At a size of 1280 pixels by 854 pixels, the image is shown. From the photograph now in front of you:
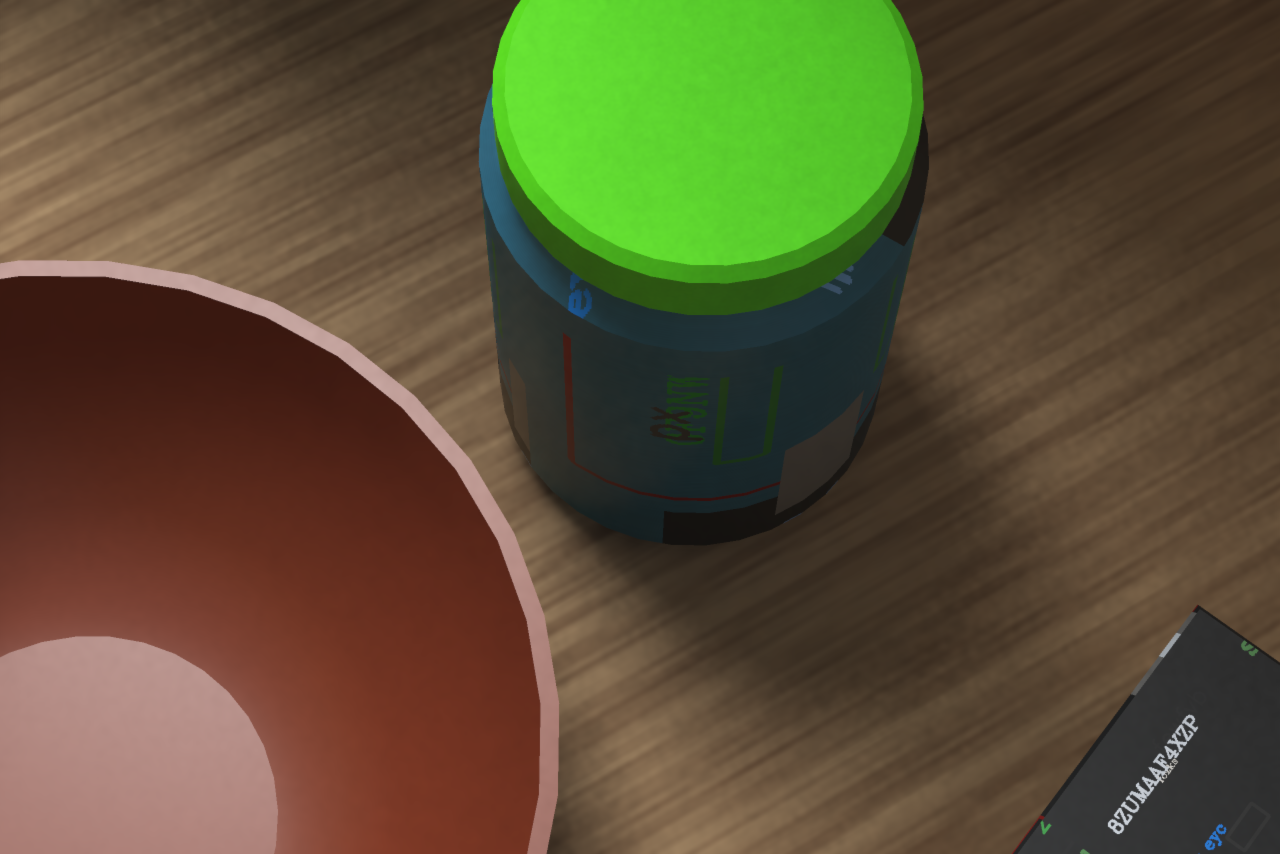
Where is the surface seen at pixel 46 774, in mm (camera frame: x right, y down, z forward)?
(-106, 62, 465)

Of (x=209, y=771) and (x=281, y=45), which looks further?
(x=281, y=45)

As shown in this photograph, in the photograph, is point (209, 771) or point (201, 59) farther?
point (201, 59)

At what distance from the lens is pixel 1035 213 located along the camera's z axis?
1.694 feet

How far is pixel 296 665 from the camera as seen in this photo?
471 mm

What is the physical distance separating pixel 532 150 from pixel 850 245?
0.05 meters

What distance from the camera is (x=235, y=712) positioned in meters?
0.47

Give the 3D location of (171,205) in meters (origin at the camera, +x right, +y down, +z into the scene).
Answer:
(-0.093, -0.044, 0.515)

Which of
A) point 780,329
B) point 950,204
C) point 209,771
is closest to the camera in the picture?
point 780,329

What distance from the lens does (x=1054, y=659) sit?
48.0 centimetres

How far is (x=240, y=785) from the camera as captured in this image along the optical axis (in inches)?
18.29

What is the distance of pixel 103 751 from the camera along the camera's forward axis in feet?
1.53

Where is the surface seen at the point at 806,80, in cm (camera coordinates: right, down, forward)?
(2.6, -5.3, 39.9)

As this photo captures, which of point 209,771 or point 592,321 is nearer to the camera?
point 592,321

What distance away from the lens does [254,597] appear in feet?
1.55

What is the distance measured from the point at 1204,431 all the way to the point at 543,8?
0.17 m

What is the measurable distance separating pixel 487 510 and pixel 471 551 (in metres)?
0.01

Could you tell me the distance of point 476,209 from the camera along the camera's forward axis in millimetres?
515

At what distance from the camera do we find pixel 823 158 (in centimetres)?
39.3

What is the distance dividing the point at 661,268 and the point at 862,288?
0.122 feet

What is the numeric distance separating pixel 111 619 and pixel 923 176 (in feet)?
0.56

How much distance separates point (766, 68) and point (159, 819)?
0.574 feet

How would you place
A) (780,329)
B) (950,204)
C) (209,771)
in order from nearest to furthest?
1. (780,329)
2. (209,771)
3. (950,204)
